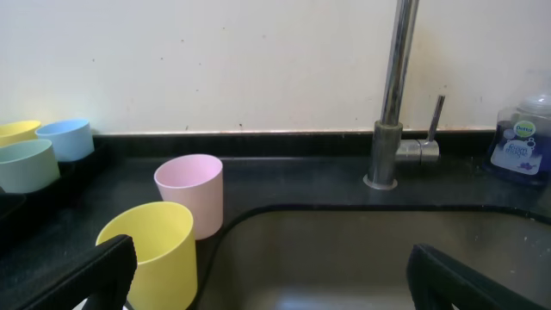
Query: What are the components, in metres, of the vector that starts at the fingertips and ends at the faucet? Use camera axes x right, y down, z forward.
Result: (0.162, -0.042, 0.285)
